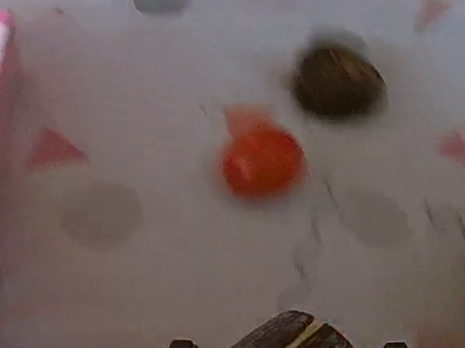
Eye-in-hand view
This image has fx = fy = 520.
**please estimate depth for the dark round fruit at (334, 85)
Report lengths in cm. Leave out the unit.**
22.6

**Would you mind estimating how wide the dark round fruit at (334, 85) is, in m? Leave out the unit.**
0.042

